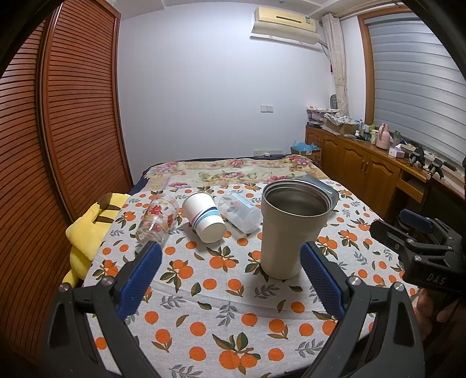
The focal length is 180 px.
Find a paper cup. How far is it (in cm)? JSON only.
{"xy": [199, 209], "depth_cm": 32.3}
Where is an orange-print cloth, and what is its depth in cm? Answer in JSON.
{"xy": [212, 315], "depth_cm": 19.7}
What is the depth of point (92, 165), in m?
0.748
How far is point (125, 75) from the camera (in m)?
1.583
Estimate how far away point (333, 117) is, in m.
1.629
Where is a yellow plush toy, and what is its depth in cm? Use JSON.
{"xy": [86, 234], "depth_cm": 40.7}
